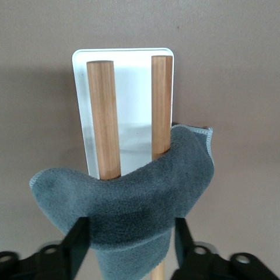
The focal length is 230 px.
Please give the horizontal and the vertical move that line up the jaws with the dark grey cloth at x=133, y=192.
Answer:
Shift 0.002m right and 0.031m up.
